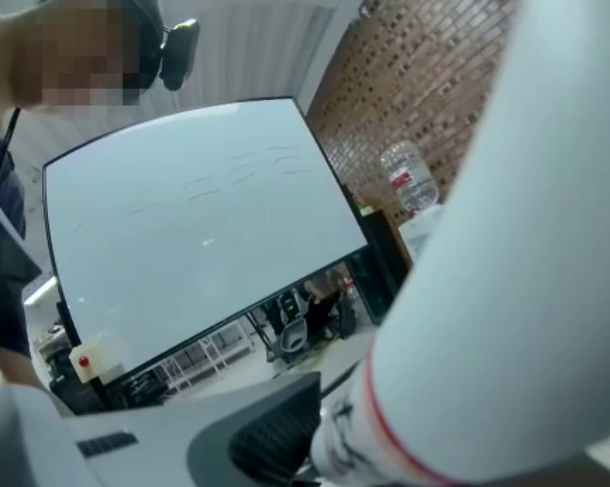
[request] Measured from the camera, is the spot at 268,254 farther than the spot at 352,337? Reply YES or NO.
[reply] NO.
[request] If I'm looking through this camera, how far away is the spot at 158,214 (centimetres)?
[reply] 70.2
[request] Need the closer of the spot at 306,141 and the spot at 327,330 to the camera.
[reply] spot at 306,141
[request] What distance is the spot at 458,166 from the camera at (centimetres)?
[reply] 109.9
